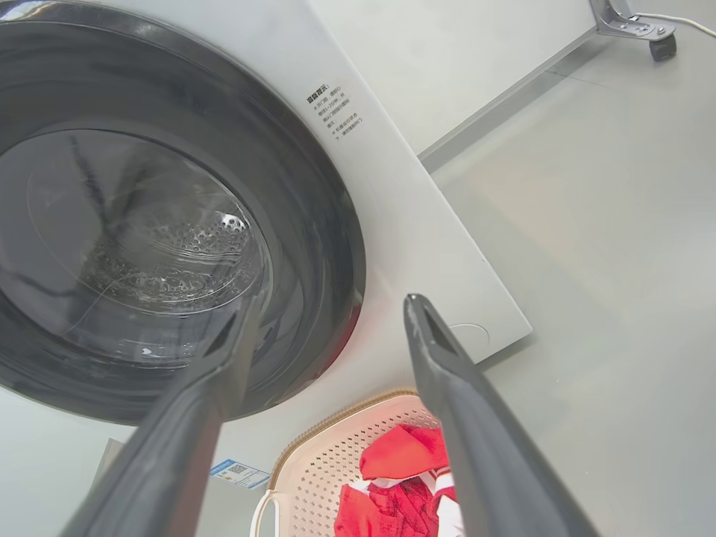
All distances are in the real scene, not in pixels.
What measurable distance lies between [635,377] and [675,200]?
0.296m

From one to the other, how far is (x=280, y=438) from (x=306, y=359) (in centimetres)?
22.0

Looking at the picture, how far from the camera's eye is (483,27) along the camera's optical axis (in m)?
0.854

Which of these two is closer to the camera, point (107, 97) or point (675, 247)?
point (107, 97)

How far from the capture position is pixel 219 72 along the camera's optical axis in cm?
29.4

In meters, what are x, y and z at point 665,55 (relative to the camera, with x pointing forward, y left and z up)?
(0.770, -0.622, 0.431)

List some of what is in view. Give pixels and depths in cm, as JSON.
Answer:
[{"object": "laundry basket", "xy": [328, 462], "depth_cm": 55.2}]

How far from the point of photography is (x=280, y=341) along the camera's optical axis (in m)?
0.449

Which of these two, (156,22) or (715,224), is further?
(715,224)

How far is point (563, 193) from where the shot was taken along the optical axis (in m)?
0.722

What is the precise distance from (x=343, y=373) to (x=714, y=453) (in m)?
0.420

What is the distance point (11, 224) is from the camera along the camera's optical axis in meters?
0.357

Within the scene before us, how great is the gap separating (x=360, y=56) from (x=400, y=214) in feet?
1.990

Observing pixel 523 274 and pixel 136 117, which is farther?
pixel 523 274

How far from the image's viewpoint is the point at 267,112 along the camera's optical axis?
1.029ft

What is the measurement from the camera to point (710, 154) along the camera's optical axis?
0.577 metres

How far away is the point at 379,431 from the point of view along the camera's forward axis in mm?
534

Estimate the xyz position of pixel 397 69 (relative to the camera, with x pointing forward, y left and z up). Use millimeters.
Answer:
(877, -88, 452)
